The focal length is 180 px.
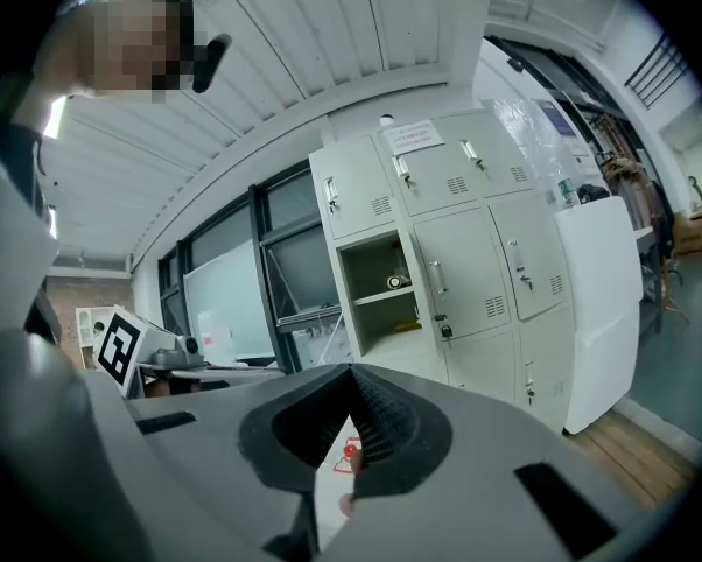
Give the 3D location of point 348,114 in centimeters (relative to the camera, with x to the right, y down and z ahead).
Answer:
(-3.0, -142.1, 116.1)

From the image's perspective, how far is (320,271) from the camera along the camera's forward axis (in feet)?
5.195

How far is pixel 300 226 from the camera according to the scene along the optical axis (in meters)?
1.517

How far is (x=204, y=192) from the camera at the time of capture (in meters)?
1.533

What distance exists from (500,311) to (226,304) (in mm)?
2416

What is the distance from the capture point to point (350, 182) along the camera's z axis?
64.7 centimetres

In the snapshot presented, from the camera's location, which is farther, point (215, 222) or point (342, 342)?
point (215, 222)

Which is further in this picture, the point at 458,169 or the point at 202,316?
the point at 202,316

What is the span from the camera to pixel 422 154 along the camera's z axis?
571mm

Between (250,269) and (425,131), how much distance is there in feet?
6.211

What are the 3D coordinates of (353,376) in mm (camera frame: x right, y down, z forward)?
(2, 60, 104)

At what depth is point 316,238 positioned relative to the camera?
1.563 meters

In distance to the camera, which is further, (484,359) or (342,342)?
(342,342)

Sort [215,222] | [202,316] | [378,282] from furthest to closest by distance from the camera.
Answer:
[215,222] > [202,316] > [378,282]

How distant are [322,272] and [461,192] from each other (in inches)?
49.53

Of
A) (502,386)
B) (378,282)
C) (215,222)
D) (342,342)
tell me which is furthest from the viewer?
(215,222)

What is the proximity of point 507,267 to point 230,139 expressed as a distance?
2.370m

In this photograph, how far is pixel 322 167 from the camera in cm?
68.3

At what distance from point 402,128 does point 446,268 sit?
61.8 cm

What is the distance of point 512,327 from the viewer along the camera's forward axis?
481mm

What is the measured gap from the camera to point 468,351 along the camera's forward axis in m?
0.523

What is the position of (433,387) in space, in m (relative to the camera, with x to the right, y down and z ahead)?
(0.040, 0.052, 0.074)

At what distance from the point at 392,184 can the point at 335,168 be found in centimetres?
25.8
